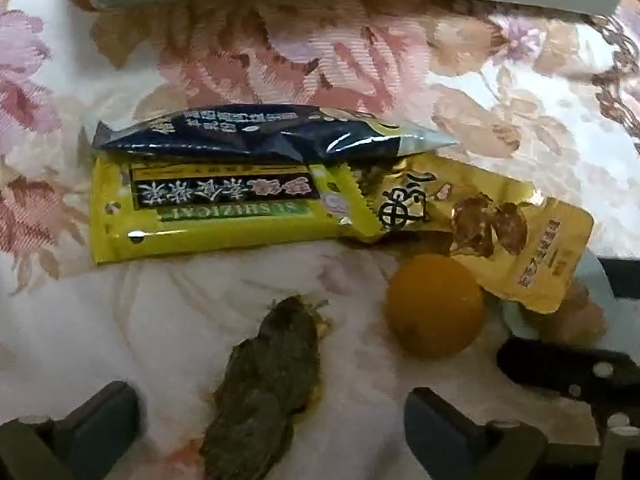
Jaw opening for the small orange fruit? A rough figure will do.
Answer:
Just about 35mm.
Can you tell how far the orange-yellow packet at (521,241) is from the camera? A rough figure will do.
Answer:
Estimated at 202mm.
